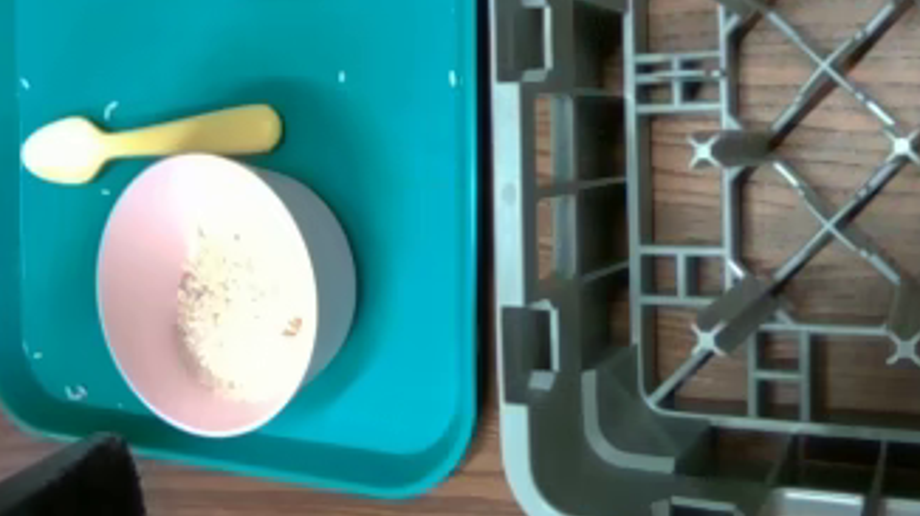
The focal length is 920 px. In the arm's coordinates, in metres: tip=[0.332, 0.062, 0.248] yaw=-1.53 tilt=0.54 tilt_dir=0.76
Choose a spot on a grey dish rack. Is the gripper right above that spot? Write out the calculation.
Grey dish rack: pixel (594, 286)
Spot straight below the gripper: (829, 231)
Error right in the image ≈ -0.075 m
Error up in the image ≈ -0.019 m
Image right, in the arm's axes = (cos(yaw), sin(yaw)) = (cos(-1.53), sin(-1.53)) = (0.041, -0.999)
Image up, in the arm's axes = (-sin(yaw), cos(yaw)) = (0.999, 0.041)
Move = error right × image right + error up × image up = -0.075 × (0.041, -0.999) + (-0.019) × (0.999, 0.041) = (-0.022, 0.074) m
Goal = tip + move = (0.332, 0.062) + (-0.022, 0.074) = (0.310, 0.136) m
Length of the move = √((-0.022)² + 0.074²) = 0.077 m
Lined up (within 0.02 m)? 0.077 ≥ 0.02, so no
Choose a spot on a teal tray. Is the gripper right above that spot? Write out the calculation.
Teal tray: pixel (117, 32)
Spot straight below the gripper: (829, 231)
Error right in the image ≈ -0.352 m
Error up in the image ≈ 0.081 m
Image right, in the arm's axes = (cos(yaw), sin(yaw)) = (cos(-1.53), sin(-1.53)) = (0.041, -0.999)
Image up, in the arm's axes = (-sin(yaw), cos(yaw)) = (0.999, 0.041)
Move = error right × image right + error up × image up = -0.352 × (0.041, -0.999) + 0.081 × (0.999, 0.041) = (0.066, 0.355) m
Goal = tip + move = (0.332, 0.062) + (0.066, 0.355) = (0.398, 0.417) m
Length of the move = √(0.066² + 0.355²) = 0.361 m
Lined up (within 0.02 m)? 0.361 ≥ 0.02, so no
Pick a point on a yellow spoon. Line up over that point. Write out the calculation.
Yellow spoon: pixel (66, 150)
Spot straight below the gripper: (829, 231)
Error right in the image ≈ -0.369 m
Error up in the image ≈ 0.021 m
Image right, in the arm's axes = (cos(yaw), sin(yaw)) = (cos(-1.53), sin(-1.53)) = (0.041, -0.999)
Image up, in the arm's axes = (-sin(yaw), cos(yaw)) = (0.999, 0.041)
Move = error right × image right + error up × image up = -0.369 × (0.041, -0.999) + 0.021 × (0.999, 0.041) = (0.006, 0.369) m
Goal = tip + move = (0.332, 0.062) + (0.006, 0.369) = (0.338, 0.431) m
Length of the move = √(0.006² + 0.369²) = 0.369 m
Already lined up (within 0.02 m)? 0.369 ≥ 0.02, so no
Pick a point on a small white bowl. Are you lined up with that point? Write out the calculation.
Small white bowl: pixel (198, 193)
Spot straight below the gripper: (829, 231)
Error right in the image ≈ -0.264 m
Error up in the image ≈ 0.006 m
Image right, in the arm's axes = (cos(yaw), sin(yaw)) = (cos(-1.53), sin(-1.53)) = (0.041, -0.999)
Image up, in the arm's axes = (-sin(yaw), cos(yaw)) = (0.999, 0.041)
Move = error right × image right + error up × image up = -0.264 × (0.041, -0.999) + 0.006 × (0.999, 0.041) = (-0.005, 0.264) m
Goal = tip + move = (0.332, 0.062) + (-0.005, 0.264) = (0.327, 0.326) m
Length of the move = √((-0.005)² + 0.264²) = 0.264 m
Lined up (within 0.02 m)? 0.264 ≥ 0.02, so no
